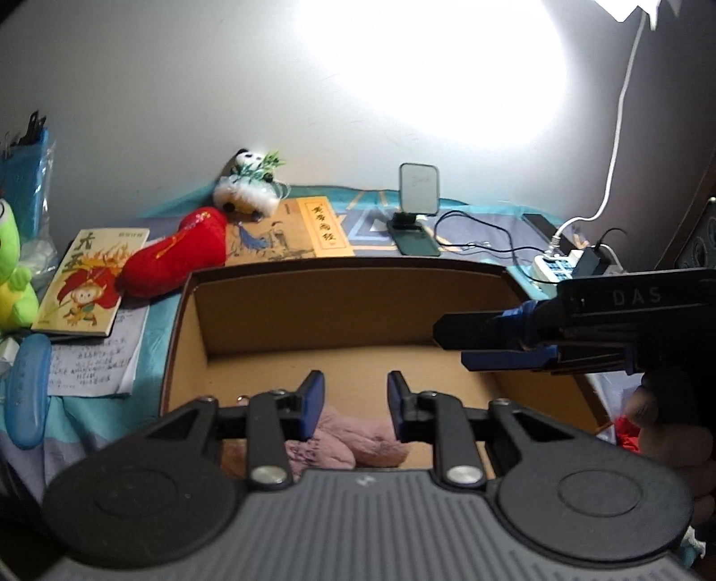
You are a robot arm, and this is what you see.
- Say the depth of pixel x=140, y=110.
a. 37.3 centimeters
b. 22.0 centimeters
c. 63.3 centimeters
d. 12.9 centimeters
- a
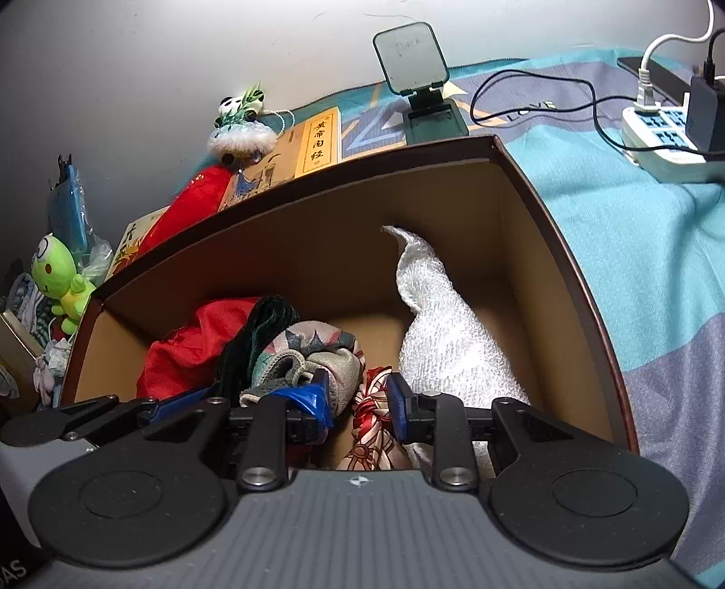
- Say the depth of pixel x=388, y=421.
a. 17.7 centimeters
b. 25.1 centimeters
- a
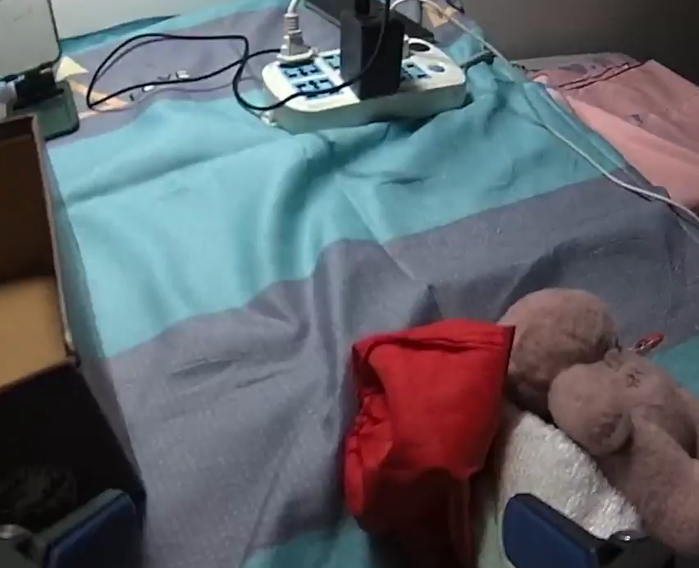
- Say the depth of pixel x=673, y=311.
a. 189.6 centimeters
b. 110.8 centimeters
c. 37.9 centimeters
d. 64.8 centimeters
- c
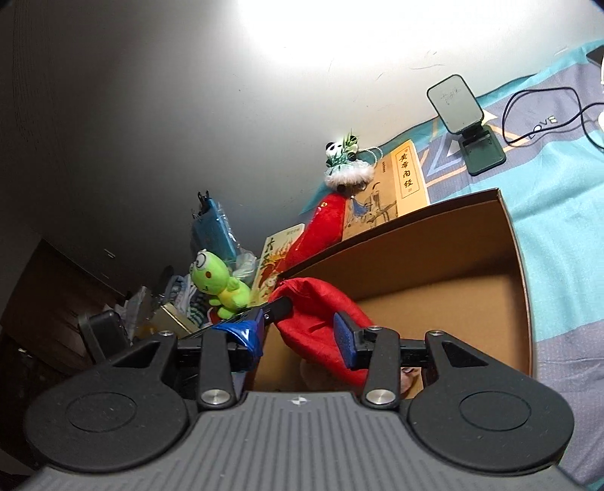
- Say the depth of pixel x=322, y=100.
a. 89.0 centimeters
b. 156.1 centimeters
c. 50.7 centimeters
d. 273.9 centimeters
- c
